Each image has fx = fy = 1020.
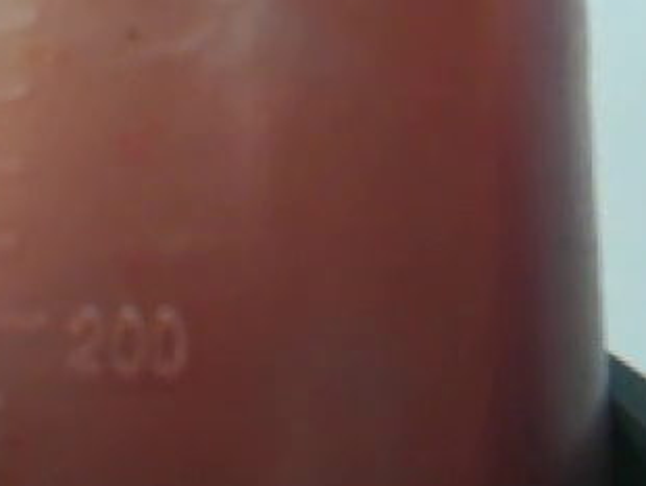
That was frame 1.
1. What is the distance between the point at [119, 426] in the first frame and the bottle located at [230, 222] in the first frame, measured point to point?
1.7 cm.
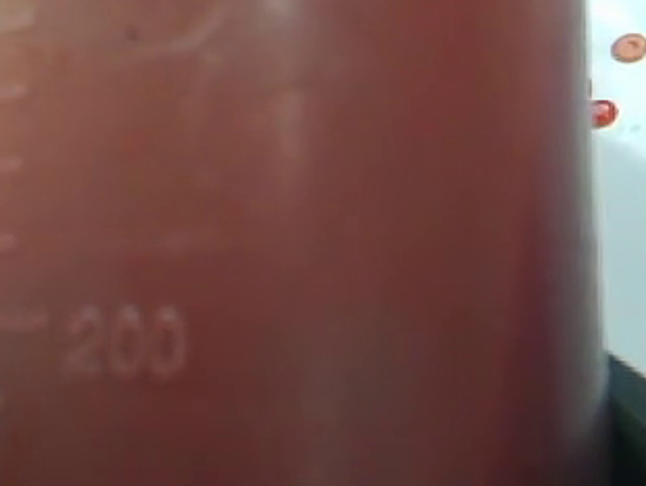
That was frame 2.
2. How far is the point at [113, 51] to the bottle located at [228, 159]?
1.2 cm.
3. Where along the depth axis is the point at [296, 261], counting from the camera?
7.8 cm.
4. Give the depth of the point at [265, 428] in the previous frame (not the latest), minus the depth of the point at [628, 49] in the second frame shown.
-31.3 cm.
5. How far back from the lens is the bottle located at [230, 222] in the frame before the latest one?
7.7 cm.
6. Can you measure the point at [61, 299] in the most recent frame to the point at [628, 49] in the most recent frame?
34.7 cm.
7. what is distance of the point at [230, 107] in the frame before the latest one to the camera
7.8 cm.
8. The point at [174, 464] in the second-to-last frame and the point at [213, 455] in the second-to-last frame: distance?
0.3 cm.
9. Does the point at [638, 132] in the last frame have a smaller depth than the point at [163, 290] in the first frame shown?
No.
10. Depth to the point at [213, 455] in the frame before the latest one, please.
7.6 cm.
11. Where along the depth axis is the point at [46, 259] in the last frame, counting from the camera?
7.8 cm.
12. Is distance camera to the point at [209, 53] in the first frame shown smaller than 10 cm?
Yes.
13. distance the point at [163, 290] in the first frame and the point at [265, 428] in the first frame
1.3 cm.
